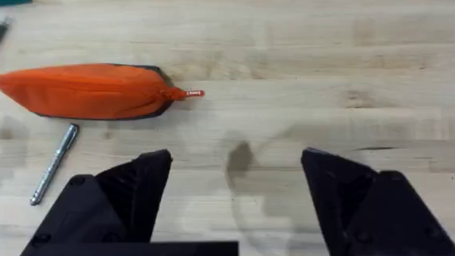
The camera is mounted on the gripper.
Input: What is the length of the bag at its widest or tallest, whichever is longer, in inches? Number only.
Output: 10.7
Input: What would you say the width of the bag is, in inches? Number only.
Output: 3.1
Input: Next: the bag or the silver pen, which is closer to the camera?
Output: bag
